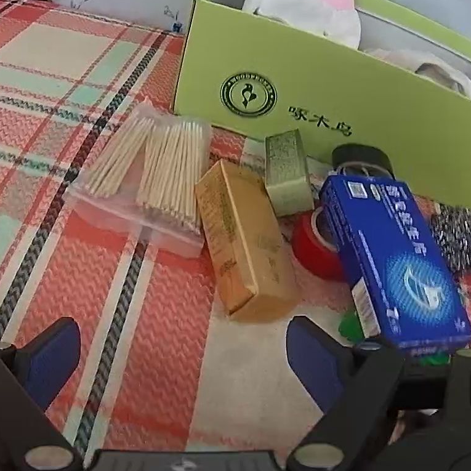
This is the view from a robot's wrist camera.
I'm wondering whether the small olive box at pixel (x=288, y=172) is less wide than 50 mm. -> yes
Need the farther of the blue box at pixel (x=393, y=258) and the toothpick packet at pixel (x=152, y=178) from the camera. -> the toothpick packet
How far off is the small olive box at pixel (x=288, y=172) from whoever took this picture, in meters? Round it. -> approx. 0.25 m
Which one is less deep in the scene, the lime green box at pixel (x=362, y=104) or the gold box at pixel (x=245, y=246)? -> the gold box
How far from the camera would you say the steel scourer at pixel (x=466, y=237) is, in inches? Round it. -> approx. 10 in
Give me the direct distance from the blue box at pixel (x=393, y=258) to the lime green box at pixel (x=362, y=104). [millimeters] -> approx. 111 mm
